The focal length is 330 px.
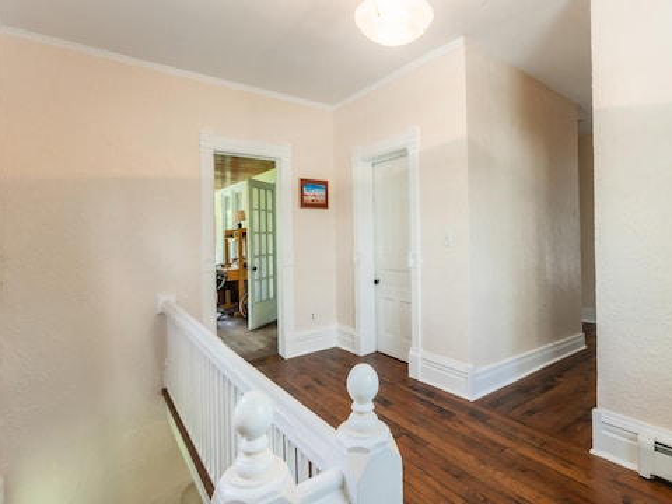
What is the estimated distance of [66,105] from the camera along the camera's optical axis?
2.34 metres

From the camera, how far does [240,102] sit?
3.05m

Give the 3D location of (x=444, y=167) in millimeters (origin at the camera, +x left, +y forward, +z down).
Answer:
(-845, 2570, -660)

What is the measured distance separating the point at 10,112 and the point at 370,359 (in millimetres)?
3381

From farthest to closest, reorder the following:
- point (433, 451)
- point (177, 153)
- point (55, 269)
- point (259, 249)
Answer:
point (259, 249)
point (177, 153)
point (55, 269)
point (433, 451)

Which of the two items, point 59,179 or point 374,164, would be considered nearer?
point 59,179

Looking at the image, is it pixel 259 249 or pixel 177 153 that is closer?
pixel 177 153

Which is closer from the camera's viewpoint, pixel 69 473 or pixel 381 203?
pixel 69 473

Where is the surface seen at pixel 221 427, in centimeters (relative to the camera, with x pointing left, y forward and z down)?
(52, 149, 80)

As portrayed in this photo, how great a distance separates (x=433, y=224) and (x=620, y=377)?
4.81ft

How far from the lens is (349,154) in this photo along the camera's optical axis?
344 centimetres

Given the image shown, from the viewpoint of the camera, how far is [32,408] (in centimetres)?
221

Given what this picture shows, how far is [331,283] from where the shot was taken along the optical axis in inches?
143

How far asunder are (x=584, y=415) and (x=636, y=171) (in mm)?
1560

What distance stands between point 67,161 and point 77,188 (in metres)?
0.19

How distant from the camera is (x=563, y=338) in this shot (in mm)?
3216

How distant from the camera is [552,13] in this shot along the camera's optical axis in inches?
84.1

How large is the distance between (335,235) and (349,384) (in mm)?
2982

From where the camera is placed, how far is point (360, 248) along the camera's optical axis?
133 inches

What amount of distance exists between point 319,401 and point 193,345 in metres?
1.09

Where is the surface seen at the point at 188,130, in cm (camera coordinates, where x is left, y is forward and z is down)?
(126, 279, -103)

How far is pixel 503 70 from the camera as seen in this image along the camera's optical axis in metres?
2.71

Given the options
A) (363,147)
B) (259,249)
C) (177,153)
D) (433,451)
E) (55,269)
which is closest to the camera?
(433,451)
